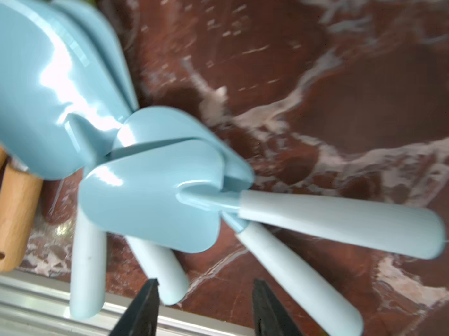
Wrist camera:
With respect to the fingers, the white handle at (378,225) is located on the right.
From the hand's current position, the light wooden handle at (21,185) is to the left.
The fingertips would come level with the white handle at (378,225) after a forward move of three centimetres.
